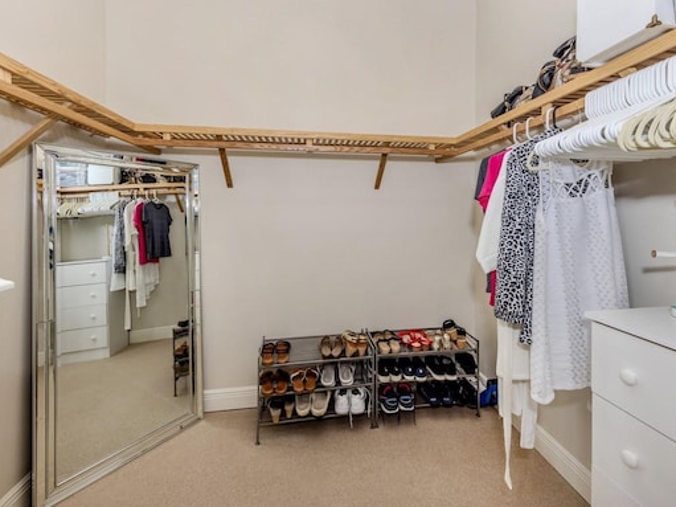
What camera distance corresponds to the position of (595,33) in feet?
3.29

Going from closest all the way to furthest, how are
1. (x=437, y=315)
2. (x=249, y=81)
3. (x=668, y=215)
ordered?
1. (x=668, y=215)
2. (x=249, y=81)
3. (x=437, y=315)

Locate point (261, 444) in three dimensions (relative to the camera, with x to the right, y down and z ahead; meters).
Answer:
(-0.45, 1.09, 1.83)

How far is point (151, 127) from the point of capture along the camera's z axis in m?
1.53

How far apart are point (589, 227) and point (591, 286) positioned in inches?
9.0

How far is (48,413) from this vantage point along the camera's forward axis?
4.62ft

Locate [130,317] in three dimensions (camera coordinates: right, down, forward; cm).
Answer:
(-122, 36, 174)

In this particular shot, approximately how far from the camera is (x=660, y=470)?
92cm

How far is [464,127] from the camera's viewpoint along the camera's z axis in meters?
2.26

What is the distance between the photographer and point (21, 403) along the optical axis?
1366 millimetres

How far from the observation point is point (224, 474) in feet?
5.36

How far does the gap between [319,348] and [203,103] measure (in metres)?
1.81

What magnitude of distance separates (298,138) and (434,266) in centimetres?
137

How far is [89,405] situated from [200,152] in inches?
61.1

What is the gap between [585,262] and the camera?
48.8 inches

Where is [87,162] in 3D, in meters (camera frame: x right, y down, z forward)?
(-1.29, -0.47, 1.45)

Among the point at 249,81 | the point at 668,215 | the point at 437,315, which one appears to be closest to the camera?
the point at 668,215

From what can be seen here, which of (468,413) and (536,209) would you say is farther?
(468,413)

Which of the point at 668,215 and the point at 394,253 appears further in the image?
the point at 394,253

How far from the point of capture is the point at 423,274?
2.32 metres

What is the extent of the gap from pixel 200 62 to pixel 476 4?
2.04 m

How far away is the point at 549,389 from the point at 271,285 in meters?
1.57

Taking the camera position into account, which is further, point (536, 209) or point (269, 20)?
point (269, 20)
